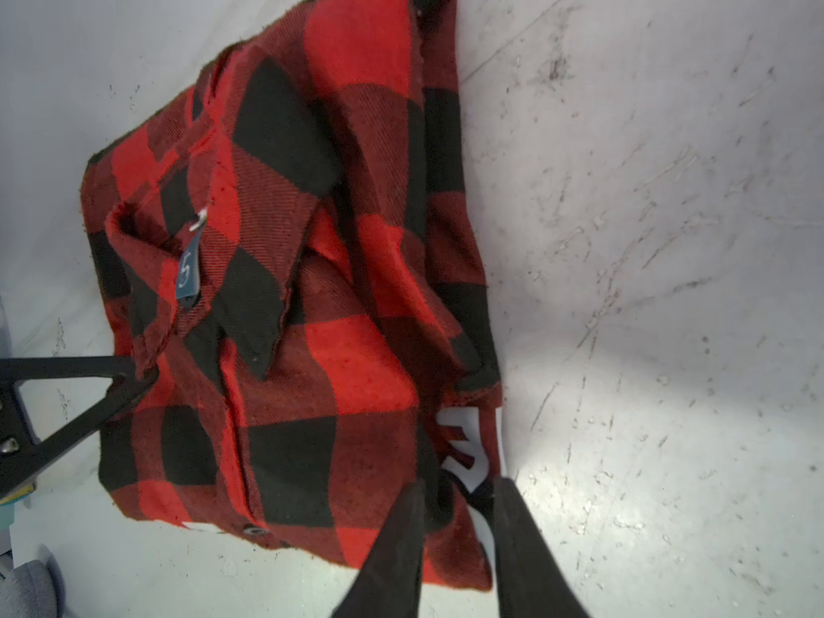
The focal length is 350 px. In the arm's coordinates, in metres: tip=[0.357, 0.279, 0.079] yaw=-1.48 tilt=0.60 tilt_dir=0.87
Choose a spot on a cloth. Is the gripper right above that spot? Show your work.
Cloth: pixel (331, 344)
Going straight down, the gripper lands at: (500, 434)
Offset right in the picture ~ -0.049 m
Offset up in the picture ~ 0.036 m
Picture right, in the arm's axes = (cos(yaw), sin(yaw)) = (cos(-1.48), sin(-1.48)) = (0.091, -0.996)
Picture up, in the arm's axes = (-sin(yaw), cos(yaw)) = (0.996, 0.091)
Move = offset right * picture right + offset up * picture up = -0.049 * (0.091, -0.996) + 0.036 * (0.996, 0.091) = (0.031, 0.052) m
New position = tip + move = (0.357, 0.279) + (0.031, 0.052) = (0.388, 0.331) m
Length of the move = sqrt(0.031**2 + 0.052**2) = 0.061 m
Lined up (within 0.02 m)? 0.061 >= 0.02, so no
